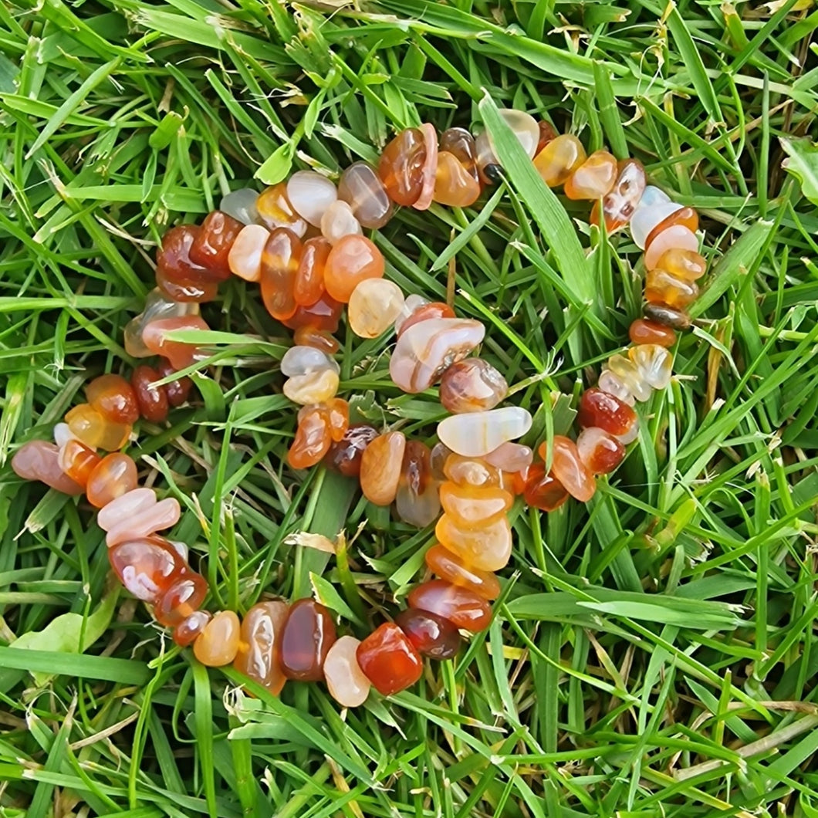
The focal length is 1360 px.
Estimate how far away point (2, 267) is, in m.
0.206
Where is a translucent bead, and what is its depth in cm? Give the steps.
Position in the image: (483, 430)
Endpoints: (439, 438), (531, 420)
Size in the image = sqrt((531 - 439)^2 + (438 - 420)^2) = 94 px
True size ≈ 1.4 cm
Distance from the camera = focal length * true size / size in the image = 1360 * 1.4 / 94 = 20.3 cm
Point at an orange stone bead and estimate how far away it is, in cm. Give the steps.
Position in the image: (452, 603)
Endpoints: (413, 589), (491, 618)
Size in the image = sqrt((491 - 413)^2 + (618 - 589)^2) = 83 px
True size ≈ 1.2 cm
Distance from the camera = focal length * true size / size in the image = 1360 * 1.2 / 83 = 19.7 cm
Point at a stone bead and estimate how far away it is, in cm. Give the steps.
Position in the image: (432, 350)
Endpoints: (392, 376), (478, 321)
Size in the image = sqrt((478 - 392)^2 + (376 - 321)^2) = 102 px
True size ≈ 1.5 cm
Distance from the camera = focal length * true size / size in the image = 1360 * 1.5 / 102 = 20.0 cm
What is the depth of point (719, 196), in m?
0.212
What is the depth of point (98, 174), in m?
0.207
